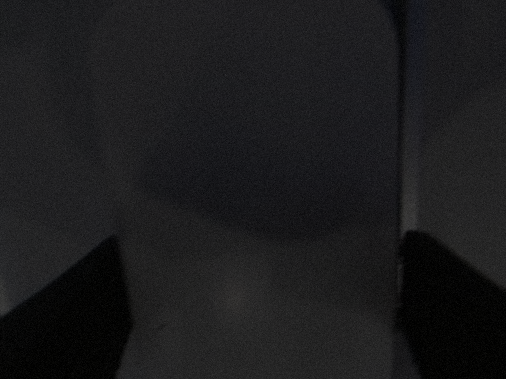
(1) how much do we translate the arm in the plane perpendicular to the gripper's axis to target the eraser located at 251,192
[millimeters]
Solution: left: 3 / up: 26
